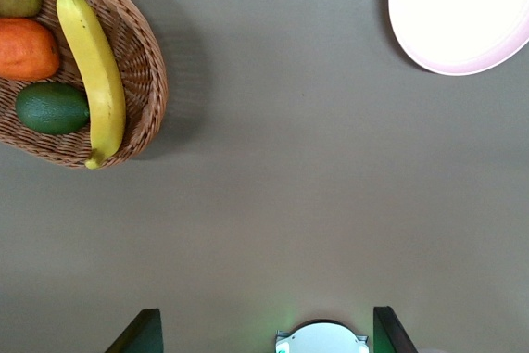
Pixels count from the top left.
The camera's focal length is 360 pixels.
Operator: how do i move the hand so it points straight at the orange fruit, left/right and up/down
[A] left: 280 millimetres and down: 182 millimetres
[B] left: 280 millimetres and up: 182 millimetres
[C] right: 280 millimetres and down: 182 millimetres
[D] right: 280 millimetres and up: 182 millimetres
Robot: B
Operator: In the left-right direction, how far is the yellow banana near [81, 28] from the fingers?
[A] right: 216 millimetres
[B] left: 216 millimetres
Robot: B
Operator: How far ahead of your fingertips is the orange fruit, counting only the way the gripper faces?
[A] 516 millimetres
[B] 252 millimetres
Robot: B
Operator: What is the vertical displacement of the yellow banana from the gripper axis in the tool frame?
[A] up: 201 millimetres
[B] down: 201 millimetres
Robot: A
